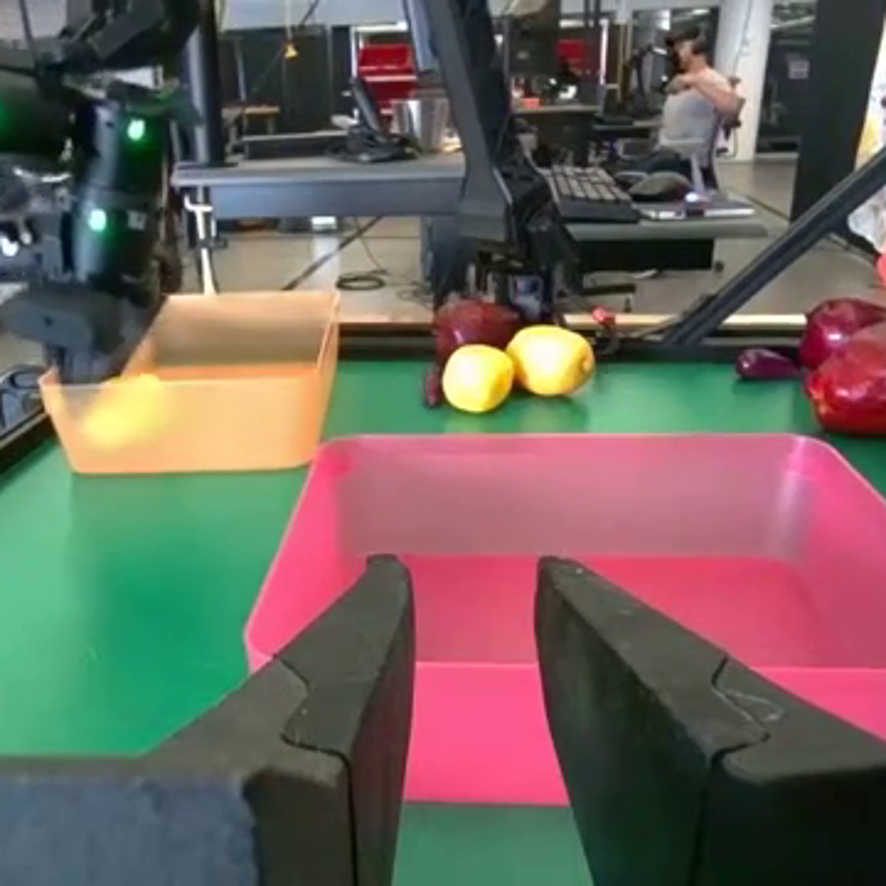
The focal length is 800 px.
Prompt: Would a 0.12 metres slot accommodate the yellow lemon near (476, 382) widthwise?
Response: Yes.

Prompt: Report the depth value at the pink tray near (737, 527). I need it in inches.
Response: Close to 16.6 inches.

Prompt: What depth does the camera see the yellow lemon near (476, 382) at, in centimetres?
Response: Roughly 62.0 centimetres.

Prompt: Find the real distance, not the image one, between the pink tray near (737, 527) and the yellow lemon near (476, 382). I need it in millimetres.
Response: That's roughly 251 millimetres.

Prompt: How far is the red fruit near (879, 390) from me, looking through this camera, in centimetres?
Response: It's roughly 54.7 centimetres from the lens.

